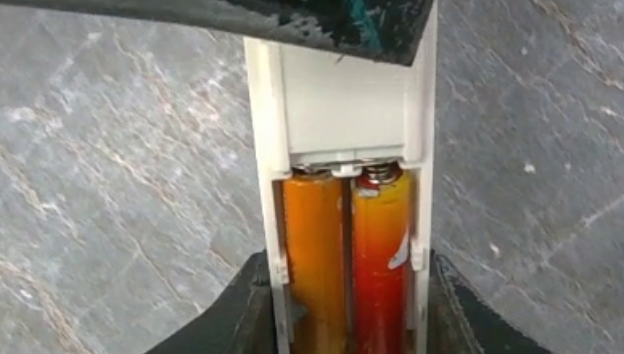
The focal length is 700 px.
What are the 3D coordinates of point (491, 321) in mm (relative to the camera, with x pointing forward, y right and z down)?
(100, 26, 21)

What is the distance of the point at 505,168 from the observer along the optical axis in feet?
0.66

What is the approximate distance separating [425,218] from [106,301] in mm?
146

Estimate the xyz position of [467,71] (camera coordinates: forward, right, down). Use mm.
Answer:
(204, 46, -31)

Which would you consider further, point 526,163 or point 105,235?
point 105,235

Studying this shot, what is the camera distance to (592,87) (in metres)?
0.20

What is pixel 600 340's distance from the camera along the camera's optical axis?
19.8 cm

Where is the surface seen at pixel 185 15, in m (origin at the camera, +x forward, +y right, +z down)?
(0.078, -0.014, -0.018)

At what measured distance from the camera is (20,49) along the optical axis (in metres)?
0.24

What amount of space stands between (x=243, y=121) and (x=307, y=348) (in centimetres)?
10.4

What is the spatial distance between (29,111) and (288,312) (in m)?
0.15

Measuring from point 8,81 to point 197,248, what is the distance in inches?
3.36

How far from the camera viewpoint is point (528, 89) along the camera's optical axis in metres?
0.20

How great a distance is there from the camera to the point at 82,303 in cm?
23.7

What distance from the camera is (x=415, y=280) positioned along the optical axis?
0.13 metres

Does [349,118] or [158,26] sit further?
[158,26]

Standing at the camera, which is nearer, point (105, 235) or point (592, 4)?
point (592, 4)

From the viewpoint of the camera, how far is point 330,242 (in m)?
0.12

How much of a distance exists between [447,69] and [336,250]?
0.10 metres

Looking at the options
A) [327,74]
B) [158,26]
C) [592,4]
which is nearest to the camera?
[327,74]

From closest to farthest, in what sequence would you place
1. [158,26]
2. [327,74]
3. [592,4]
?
1. [327,74]
2. [592,4]
3. [158,26]

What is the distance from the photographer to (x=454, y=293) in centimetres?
11.4
